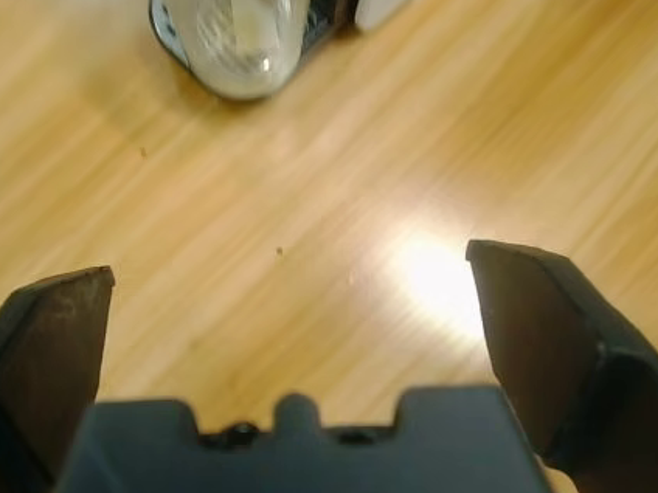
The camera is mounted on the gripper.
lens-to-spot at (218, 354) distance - 25.5 centimeters
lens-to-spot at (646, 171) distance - 31.6 centimeters
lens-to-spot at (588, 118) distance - 31.7 centimeters
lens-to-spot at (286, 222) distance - 27.6 centimeters
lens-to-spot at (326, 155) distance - 28.7 centimeters
